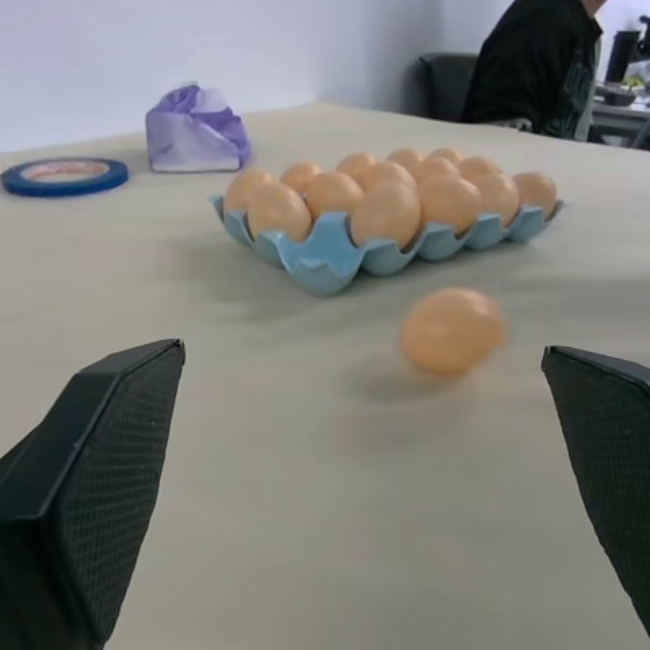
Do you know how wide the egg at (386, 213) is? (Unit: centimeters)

About 4.3 cm, judging by the image.

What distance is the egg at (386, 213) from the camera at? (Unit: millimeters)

Somewhere near 317 mm.

